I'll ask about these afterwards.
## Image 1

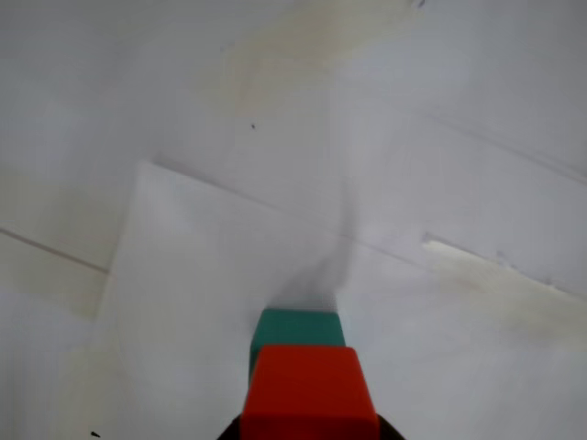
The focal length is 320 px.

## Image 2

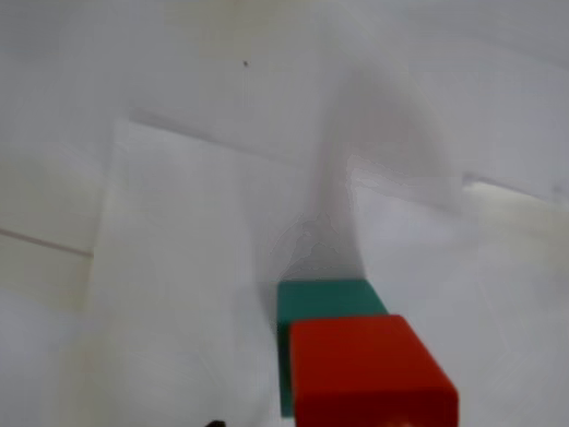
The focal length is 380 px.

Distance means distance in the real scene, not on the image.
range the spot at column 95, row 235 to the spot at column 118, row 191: 0.03 m
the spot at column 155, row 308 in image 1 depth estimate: 0.20 m
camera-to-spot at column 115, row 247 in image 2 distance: 0.21 m
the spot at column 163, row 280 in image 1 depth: 0.20 m
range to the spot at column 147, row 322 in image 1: 0.20 m
